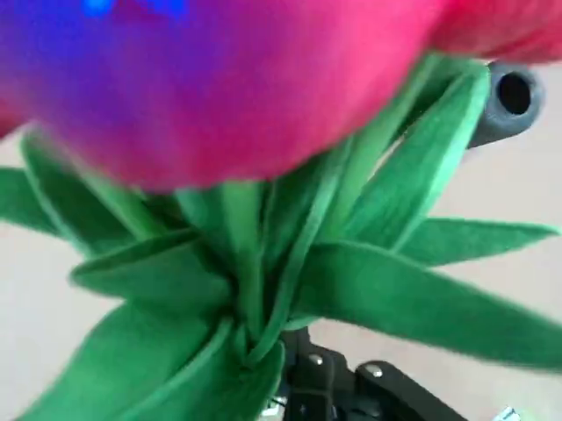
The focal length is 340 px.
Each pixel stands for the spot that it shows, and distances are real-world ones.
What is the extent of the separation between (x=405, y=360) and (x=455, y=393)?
0.115 metres

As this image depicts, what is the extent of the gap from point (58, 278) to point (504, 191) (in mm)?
765

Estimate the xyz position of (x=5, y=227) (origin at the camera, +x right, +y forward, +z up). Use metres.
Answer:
(-0.417, 0.504, -0.020)

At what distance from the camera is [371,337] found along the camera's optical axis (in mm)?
578

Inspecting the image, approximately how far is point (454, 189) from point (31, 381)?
75.0 cm

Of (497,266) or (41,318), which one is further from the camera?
(497,266)

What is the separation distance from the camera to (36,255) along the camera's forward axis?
511 mm

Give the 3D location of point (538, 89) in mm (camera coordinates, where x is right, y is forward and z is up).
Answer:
(312, 413, 154)

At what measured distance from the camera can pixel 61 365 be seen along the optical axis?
0.509 meters

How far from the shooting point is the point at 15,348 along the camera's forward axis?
50.3 centimetres

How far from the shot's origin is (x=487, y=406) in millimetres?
605

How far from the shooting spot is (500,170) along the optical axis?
61.2cm

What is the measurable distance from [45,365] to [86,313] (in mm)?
94

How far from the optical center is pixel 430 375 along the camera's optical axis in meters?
0.592

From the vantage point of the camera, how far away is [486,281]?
607 millimetres

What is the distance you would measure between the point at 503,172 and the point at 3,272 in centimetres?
84.2

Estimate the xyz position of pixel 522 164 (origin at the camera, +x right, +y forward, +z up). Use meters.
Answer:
(0.437, 0.618, 0.091)

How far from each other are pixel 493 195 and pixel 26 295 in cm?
78.9

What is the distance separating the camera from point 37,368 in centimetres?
50.6

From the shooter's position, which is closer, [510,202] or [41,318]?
[41,318]
